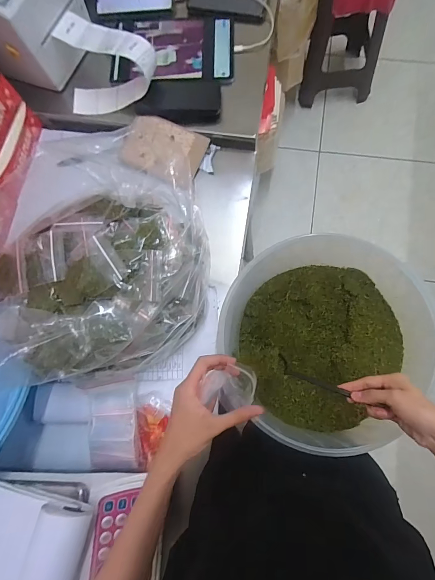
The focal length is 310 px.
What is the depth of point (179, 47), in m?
0.630
